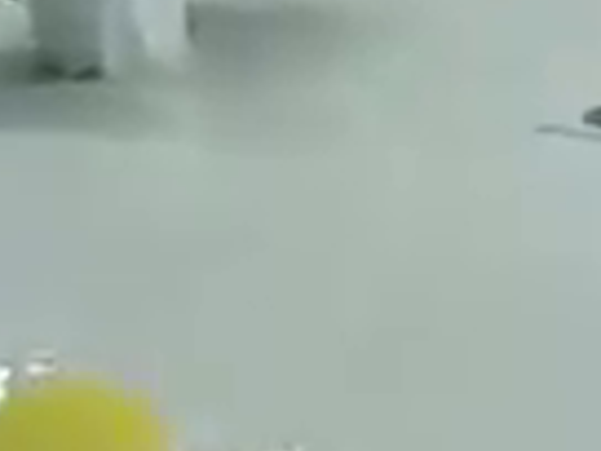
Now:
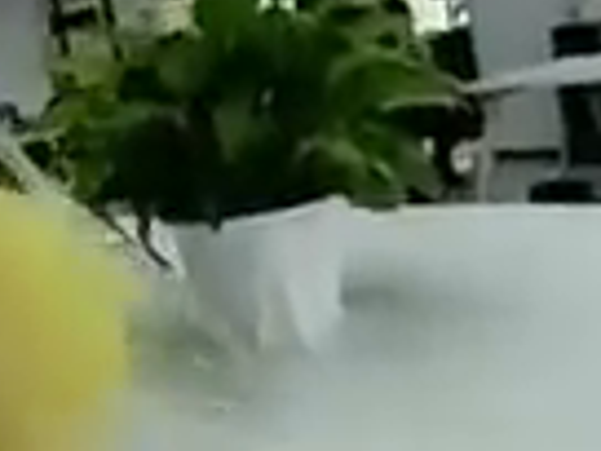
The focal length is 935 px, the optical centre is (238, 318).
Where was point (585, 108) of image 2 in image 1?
out of view
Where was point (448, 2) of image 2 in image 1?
out of view
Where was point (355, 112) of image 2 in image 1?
out of view
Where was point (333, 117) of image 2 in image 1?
out of view
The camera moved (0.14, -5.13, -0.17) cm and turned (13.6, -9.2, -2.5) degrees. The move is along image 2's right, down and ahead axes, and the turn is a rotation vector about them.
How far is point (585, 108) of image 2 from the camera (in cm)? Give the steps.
Match in image 1: out of view, so can't triangulate
Depth by eye ≈ 389.0 cm
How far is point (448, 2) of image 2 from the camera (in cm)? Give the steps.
Match in image 1: out of view, so can't triangulate
Depth by eye ≈ 574.5 cm
